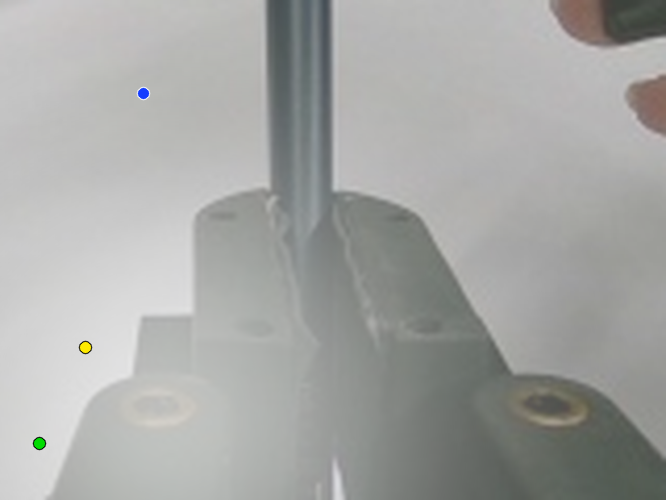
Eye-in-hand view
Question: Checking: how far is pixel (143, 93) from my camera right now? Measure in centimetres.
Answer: 25.4 cm

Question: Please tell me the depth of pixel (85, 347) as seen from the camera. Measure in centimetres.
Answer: 19.7 cm

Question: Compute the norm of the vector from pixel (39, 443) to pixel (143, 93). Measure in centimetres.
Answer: 11.2 cm

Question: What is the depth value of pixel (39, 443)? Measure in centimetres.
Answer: 17.9 cm

